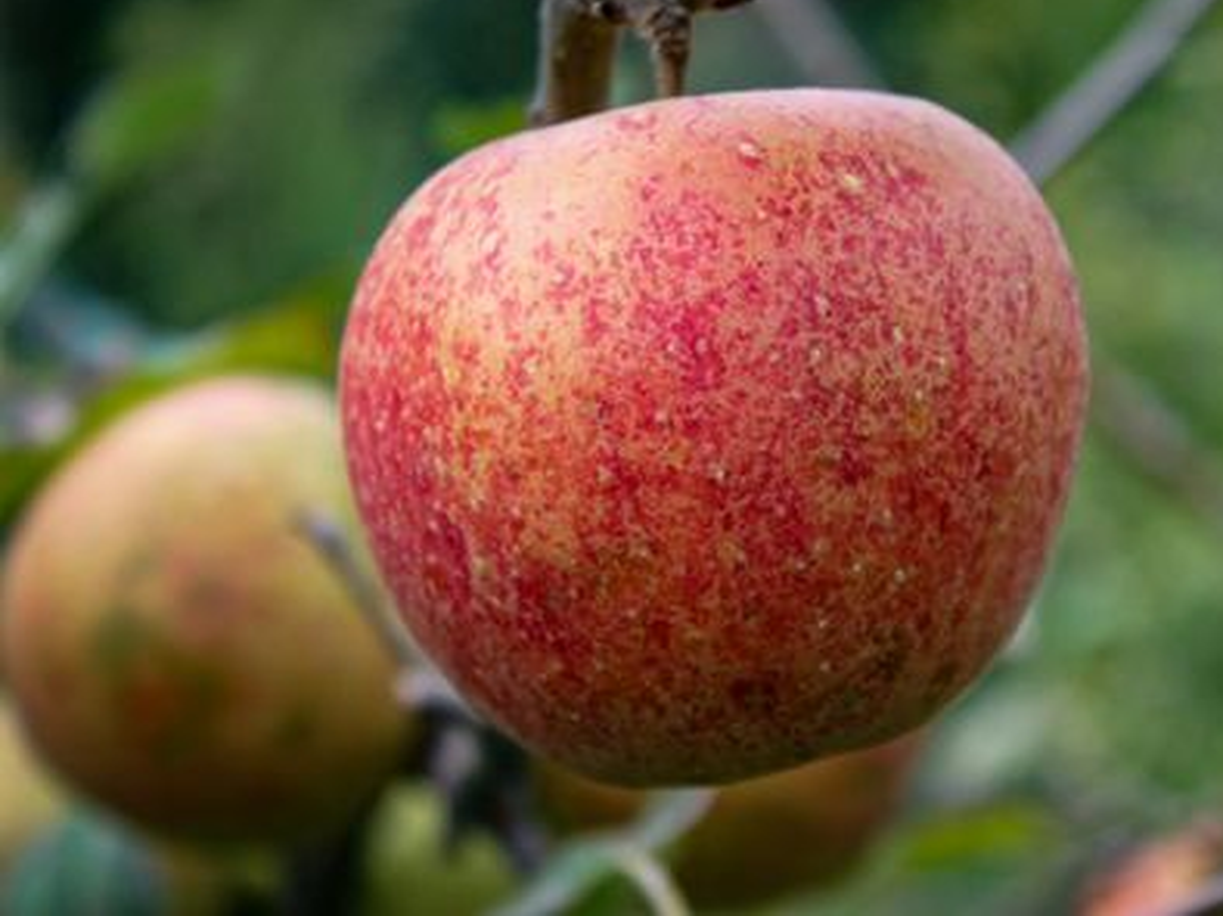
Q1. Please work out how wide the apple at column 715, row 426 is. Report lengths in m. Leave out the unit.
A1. 0.075

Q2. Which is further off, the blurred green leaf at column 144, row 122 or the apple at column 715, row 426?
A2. blurred green leaf

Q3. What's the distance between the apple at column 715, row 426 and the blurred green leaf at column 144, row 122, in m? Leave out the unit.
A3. 0.253

